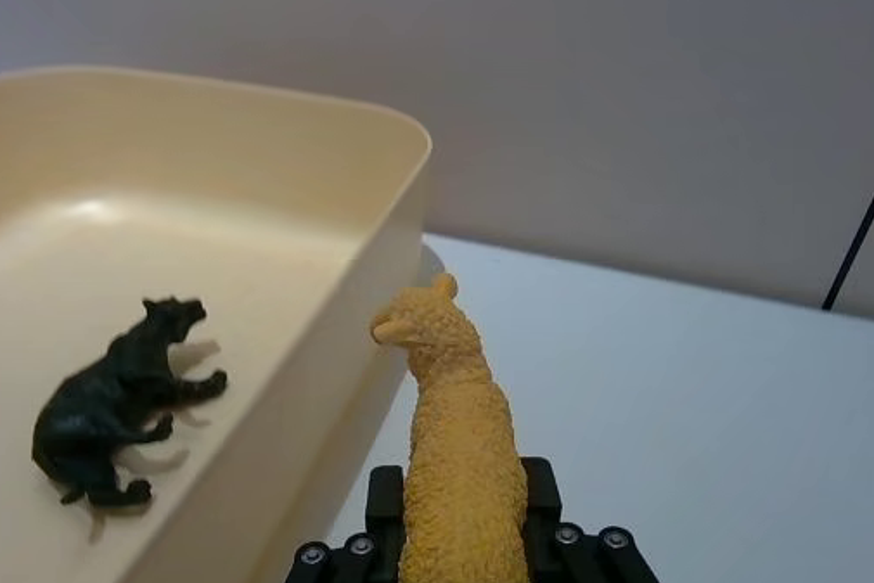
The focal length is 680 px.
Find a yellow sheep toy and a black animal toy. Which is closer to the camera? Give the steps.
Yellow sheep toy: pixel (462, 566), depth ~ 14.1 cm
Black animal toy: pixel (101, 410), depth ~ 25.2 cm
Comparison: 14.1 < 25.2
Closer: yellow sheep toy
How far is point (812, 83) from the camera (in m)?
0.319
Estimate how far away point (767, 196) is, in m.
0.355
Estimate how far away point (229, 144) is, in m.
0.373
